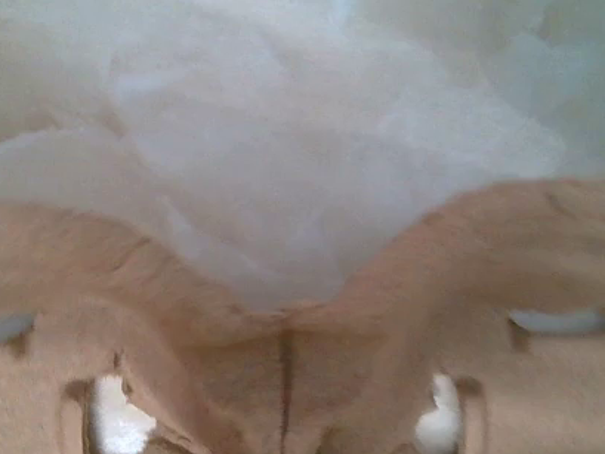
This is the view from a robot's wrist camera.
At what distance from the camera does the spot at (314, 213) appear?
Answer: ~11.8 cm
distance from camera to the spot at (160, 269)?
Answer: ~10.8 cm
Now find how far the spot at (141, 383) is from the spot at (221, 379).
Answer: ~1.8 cm
